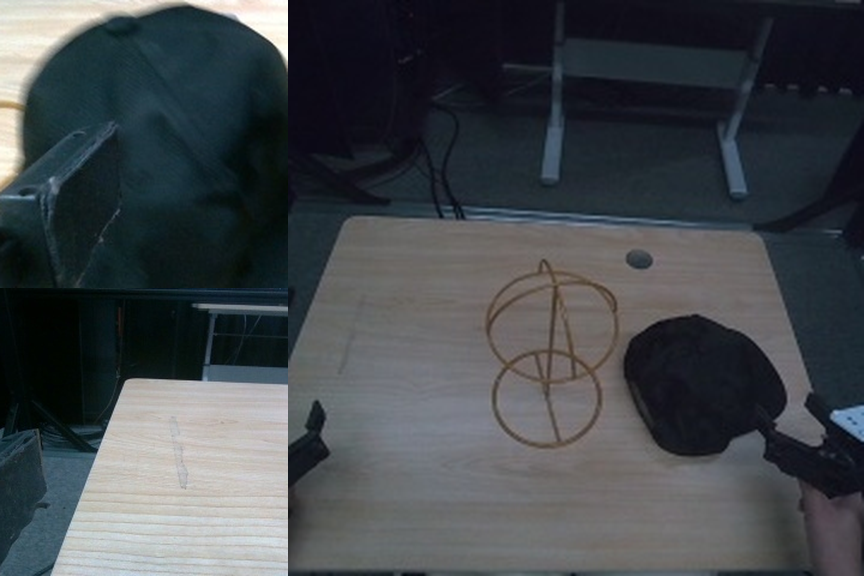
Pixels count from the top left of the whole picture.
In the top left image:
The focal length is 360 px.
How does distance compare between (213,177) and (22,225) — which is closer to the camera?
(22,225)

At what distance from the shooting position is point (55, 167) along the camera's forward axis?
7.7 centimetres

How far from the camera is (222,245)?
0.16m

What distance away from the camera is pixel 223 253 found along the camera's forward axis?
16.5cm

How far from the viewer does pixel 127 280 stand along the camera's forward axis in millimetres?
164

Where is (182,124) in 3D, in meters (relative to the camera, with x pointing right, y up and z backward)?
(0.017, 0.009, -0.158)

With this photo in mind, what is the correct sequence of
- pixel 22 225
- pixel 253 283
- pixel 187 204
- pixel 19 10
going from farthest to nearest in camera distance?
pixel 19 10 → pixel 253 283 → pixel 187 204 → pixel 22 225

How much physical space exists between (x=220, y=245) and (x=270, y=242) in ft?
0.18

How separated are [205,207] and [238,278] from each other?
0.06 metres

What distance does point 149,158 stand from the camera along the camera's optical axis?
16.0 centimetres

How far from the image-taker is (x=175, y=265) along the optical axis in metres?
0.16

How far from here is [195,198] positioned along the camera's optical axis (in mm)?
155

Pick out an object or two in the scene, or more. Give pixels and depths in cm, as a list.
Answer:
- cap [207,152]: 15.5 cm

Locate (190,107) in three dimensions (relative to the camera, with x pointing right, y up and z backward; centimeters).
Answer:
(2.1, 1.6, -16.0)

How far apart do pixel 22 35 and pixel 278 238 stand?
0.47 m

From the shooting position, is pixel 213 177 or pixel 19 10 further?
pixel 19 10

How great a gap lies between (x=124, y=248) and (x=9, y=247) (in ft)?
0.33

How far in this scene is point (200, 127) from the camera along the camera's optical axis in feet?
0.52
